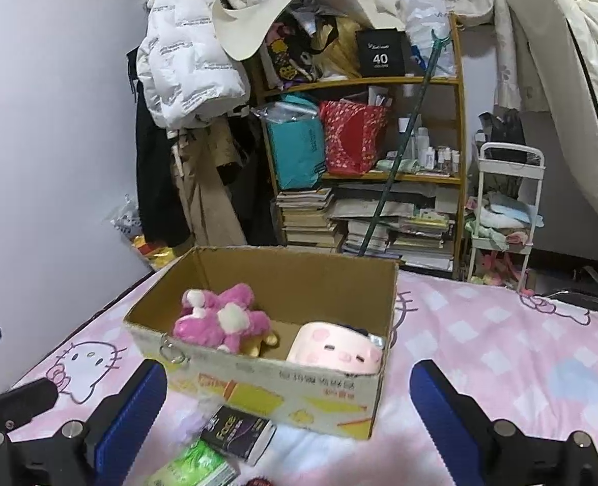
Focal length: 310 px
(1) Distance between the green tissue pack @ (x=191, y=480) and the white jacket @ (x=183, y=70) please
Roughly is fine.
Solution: 36 inches
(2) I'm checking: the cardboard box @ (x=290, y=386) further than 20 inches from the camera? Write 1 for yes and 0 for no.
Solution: 0
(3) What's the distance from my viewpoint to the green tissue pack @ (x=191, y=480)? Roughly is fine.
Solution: 8 inches
